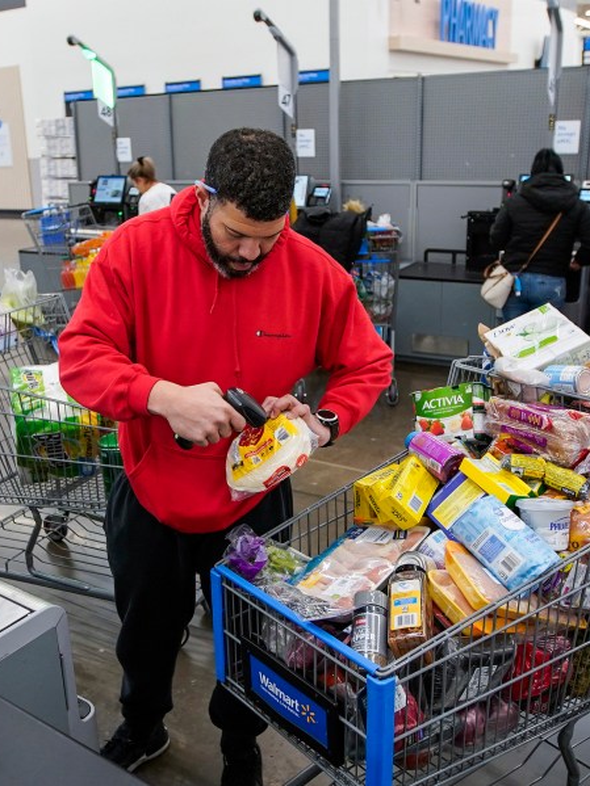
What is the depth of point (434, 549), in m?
1.687
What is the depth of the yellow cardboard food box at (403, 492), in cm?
179.7
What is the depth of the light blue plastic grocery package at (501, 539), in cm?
162.0
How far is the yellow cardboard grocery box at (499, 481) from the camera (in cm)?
173.9
